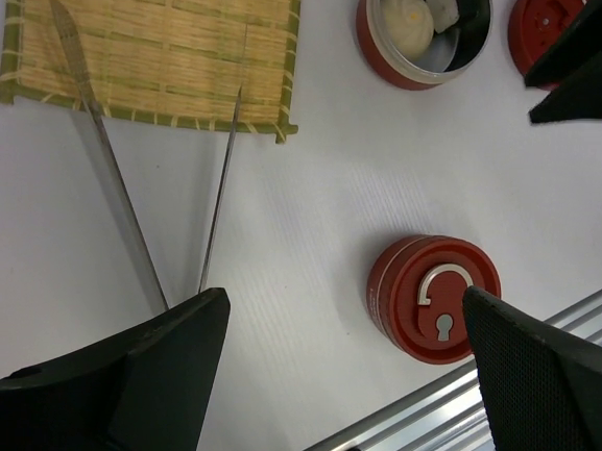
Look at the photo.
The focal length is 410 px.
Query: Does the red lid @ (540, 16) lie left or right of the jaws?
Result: That's right.
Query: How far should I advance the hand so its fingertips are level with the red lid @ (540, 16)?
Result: It's 0.379 metres.
